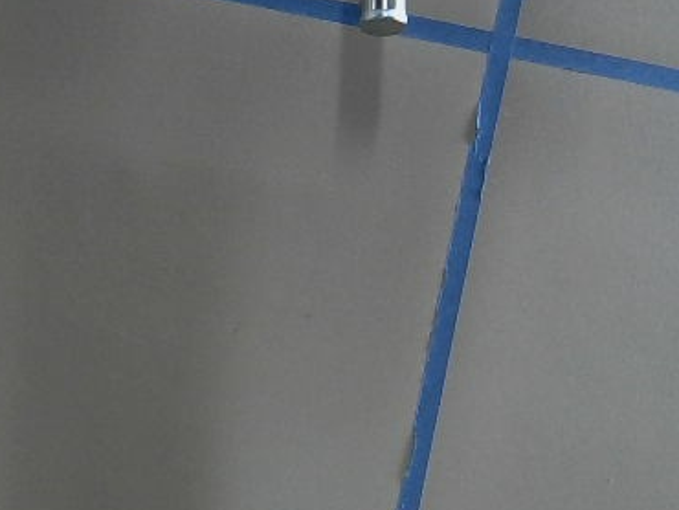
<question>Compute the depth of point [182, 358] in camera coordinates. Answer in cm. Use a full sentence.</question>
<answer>Relative to the camera, point [182, 358] sits at a depth of 38.3 cm.</answer>
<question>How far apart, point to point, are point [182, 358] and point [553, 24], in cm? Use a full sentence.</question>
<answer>In the real scene, point [182, 358] and point [553, 24] are separated by 22.8 cm, point to point.</answer>
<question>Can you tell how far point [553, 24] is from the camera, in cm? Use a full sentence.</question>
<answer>In this image, the depth of point [553, 24] is roughly 39.2 cm.</answer>
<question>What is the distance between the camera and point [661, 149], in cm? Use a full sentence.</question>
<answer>Looking through the camera, point [661, 149] is about 39.4 cm away.</answer>
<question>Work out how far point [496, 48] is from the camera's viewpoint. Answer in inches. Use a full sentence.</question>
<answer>The distance between the lens and point [496, 48] is 15.4 in.</answer>
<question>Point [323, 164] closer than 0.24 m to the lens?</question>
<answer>no</answer>
